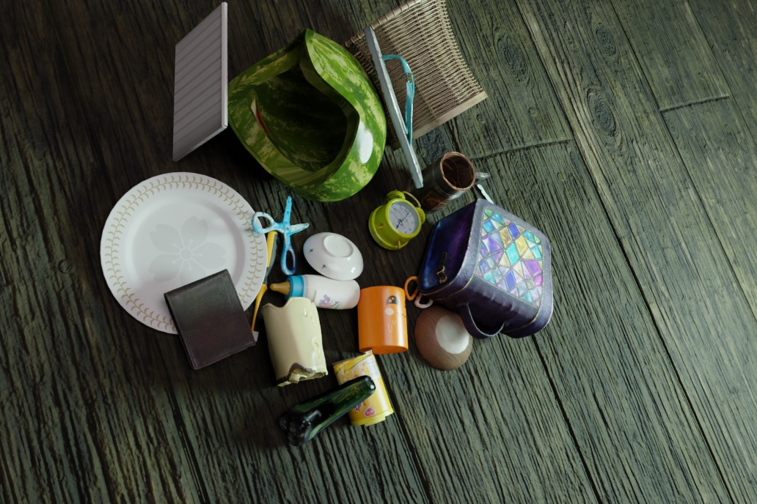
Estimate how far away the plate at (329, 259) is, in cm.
108.8
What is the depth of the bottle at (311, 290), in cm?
106.0
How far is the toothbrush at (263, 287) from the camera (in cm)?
103.8
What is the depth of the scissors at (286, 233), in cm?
106.3
